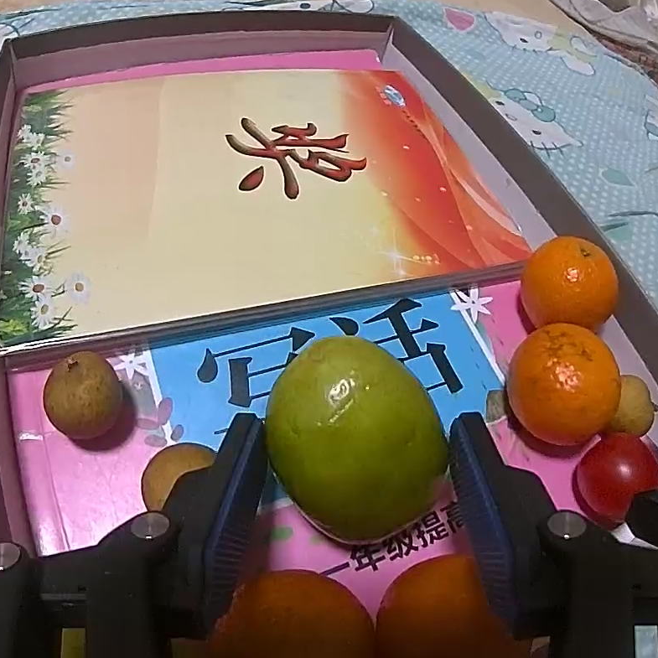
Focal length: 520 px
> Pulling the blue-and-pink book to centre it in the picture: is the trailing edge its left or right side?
Left
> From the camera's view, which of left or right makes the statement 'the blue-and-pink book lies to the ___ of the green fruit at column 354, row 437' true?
Left
